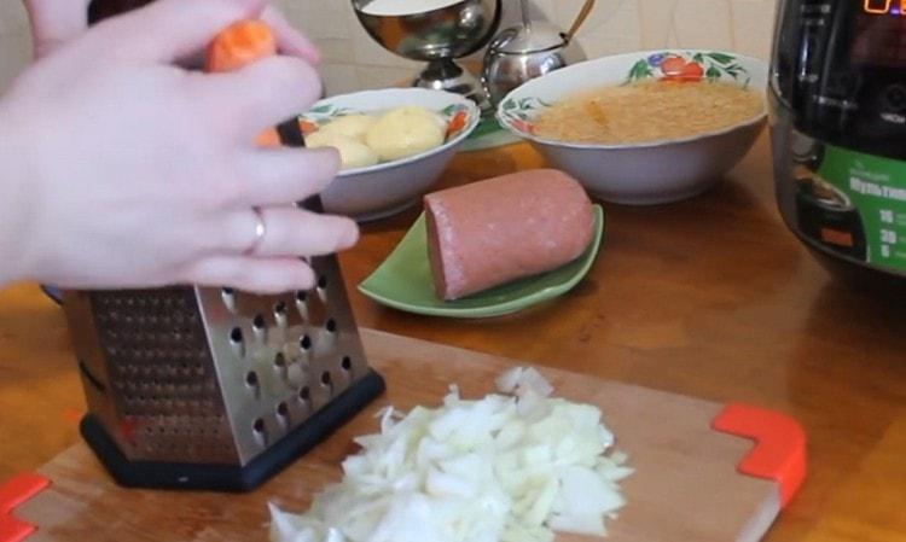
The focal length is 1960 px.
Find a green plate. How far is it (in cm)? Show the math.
Position in the image: (492, 302)
Opposite edges: (359, 285), (584, 275)
Size in pixels = √((584 - 359)² + (285 - 275)²) = 225 px
Physical size ≈ 14.4 cm
Distance = focal length · physical size / size in pixels = 1960 · 14.4 / 225 = 125.4 cm
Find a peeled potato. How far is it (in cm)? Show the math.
Position in the image: (405, 133)
Opposite edges: (365, 141), (443, 124)
Size in pixels = √((443 - 365)² + (141 - 124)²) = 80 px
Physical size ≈ 5.7 cm
Distance = focal length · physical size / size in pixels = 1960 · 5.7 / 80 = 139.7 cm
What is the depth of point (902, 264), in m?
1.080
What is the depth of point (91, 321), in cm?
113.4
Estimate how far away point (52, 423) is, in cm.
123.1
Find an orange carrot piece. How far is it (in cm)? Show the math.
Position in the image: (244, 54)
Opposite edges: (234, 23), (268, 146)
Size in pixels = √((268 - 234)² + (146 - 23)²) = 128 px
Physical size ≈ 6.2 cm
Distance = focal length · physical size / size in pixels = 1960 · 6.2 / 128 = 94.9 cm
